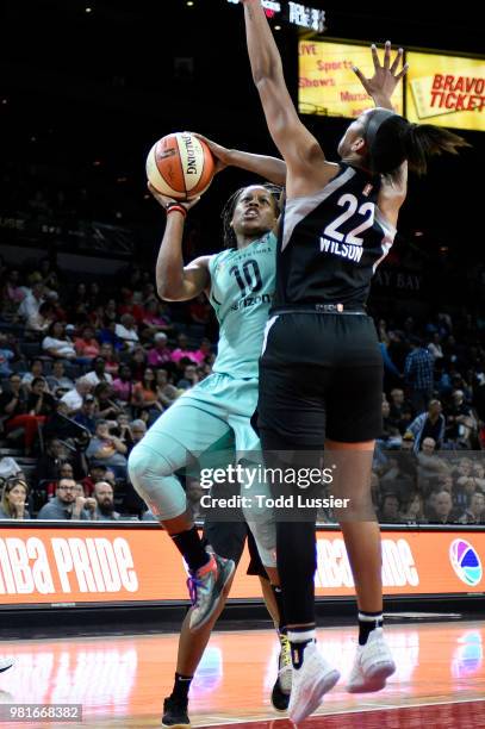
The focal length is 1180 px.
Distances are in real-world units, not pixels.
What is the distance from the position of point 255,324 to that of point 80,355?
11090 millimetres

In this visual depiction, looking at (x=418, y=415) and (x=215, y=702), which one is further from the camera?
(x=418, y=415)

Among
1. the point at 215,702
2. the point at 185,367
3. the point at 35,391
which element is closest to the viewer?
the point at 215,702

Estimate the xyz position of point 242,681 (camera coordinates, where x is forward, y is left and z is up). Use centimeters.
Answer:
(683, 0, -183)

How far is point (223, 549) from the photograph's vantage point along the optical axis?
5238mm

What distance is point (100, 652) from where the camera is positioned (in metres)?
8.38

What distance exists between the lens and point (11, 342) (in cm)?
1558

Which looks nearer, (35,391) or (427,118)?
(35,391)

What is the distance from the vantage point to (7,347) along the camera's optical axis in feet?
50.8

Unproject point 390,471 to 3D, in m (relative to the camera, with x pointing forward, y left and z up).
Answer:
(13.04, -1.63, -1.18)

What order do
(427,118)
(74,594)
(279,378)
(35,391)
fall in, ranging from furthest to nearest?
(427,118)
(35,391)
(74,594)
(279,378)

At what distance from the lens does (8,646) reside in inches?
345

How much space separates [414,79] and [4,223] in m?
8.34

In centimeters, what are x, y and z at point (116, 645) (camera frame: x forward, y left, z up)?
(895, 96, -212)

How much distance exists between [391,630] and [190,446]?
5795 mm

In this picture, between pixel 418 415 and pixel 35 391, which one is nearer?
pixel 35 391

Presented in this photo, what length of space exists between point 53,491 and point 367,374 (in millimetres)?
8300

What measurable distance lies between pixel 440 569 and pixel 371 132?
27.7 ft

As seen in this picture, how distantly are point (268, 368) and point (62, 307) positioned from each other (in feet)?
45.9

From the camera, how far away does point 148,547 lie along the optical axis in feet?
34.5

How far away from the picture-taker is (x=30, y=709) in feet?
17.3

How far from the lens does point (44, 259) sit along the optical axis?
63.4ft

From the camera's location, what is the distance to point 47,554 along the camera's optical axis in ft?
32.5
